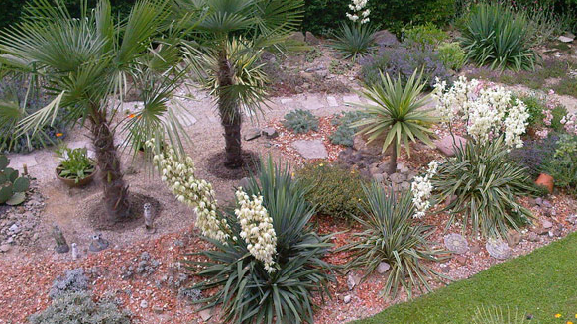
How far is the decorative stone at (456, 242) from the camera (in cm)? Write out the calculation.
Endpoints: (443, 243), (468, 243)
Actual size ~ 27.6 cm
Size in pixels = 468 - 443 = 25 px
Focal length ~ 590 px
Distance from the camera = focal length * actual size / size in pixels = 590 * 27.6 / 25 = 651.4 cm
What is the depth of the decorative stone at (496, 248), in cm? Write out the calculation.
Endpoints: (485, 248), (511, 249)
Actual size ~ 29.4 cm
Size in pixels = sqrt((511 - 485)**2 + (249 - 248)**2) = 26 px
Distance from the camera = focal length * actual size / size in pixels = 590 * 29.4 / 26 = 667.2 cm
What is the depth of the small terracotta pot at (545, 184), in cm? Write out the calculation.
Endpoints: (536, 179), (553, 190)
Actual size ~ 26.2 cm
Size in pixels = sqrt((553 - 536)**2 + (190 - 179)**2) = 20 px
Distance from the camera = focal length * actual size / size in pixels = 590 * 26.2 / 20 = 772.9 cm
